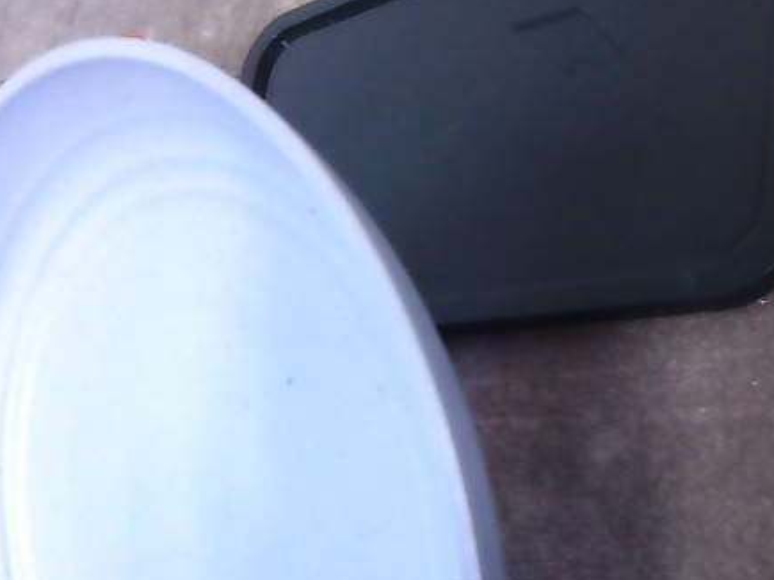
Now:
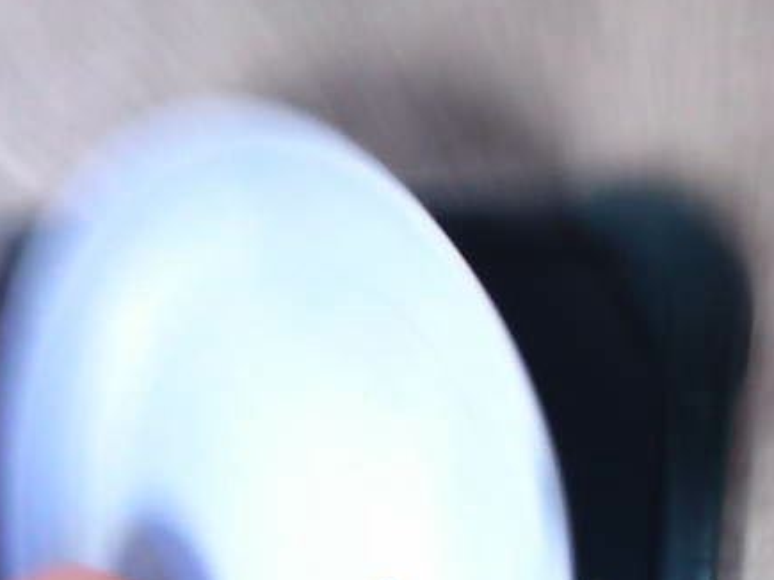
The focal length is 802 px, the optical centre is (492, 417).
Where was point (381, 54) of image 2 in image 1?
out of view
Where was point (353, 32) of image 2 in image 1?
out of view
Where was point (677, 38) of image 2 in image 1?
out of view
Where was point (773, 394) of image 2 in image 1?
out of view
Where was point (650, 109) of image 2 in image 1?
out of view
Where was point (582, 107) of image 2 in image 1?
out of view
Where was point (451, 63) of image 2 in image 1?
out of view
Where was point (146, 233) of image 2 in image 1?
out of view
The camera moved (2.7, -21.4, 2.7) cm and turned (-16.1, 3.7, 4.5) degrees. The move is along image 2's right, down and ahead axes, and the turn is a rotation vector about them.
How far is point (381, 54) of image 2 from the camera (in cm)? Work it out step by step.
Same point in image 1: out of view, so can't triangulate
Estimated depth ≈ 20.0 cm
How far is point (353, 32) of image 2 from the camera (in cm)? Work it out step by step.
Same point in image 1: out of view, so can't triangulate
Estimated depth ≈ 20.4 cm
